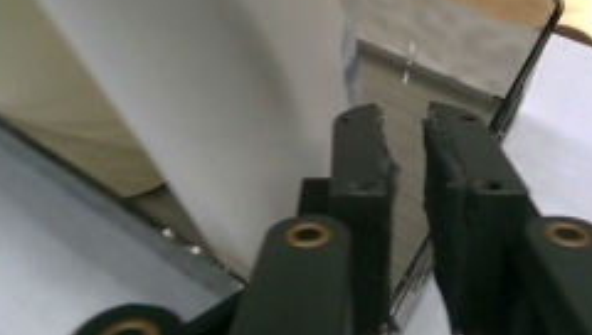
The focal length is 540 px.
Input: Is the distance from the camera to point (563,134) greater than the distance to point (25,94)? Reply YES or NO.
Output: YES
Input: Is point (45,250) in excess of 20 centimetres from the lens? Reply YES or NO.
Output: YES
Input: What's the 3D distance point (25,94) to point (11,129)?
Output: 1.6 centimetres
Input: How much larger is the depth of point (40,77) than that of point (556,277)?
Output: 11.9 centimetres
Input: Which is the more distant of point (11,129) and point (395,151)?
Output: Point (395,151)
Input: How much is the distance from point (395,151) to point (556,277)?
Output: 19.3 centimetres
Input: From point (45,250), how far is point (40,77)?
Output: 10.4 centimetres
